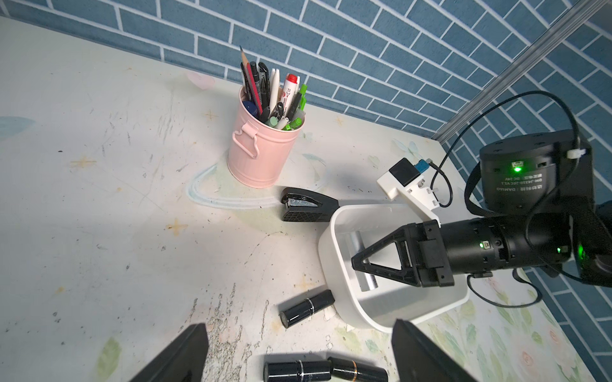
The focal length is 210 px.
On which side, left or right, of the fingers is the pink pen cup? Tell me briefly.
My answer: left.
Question for the scene: gripper goes 10 cm ahead in its facing direction — is the pink pen cup still beyond it?
yes
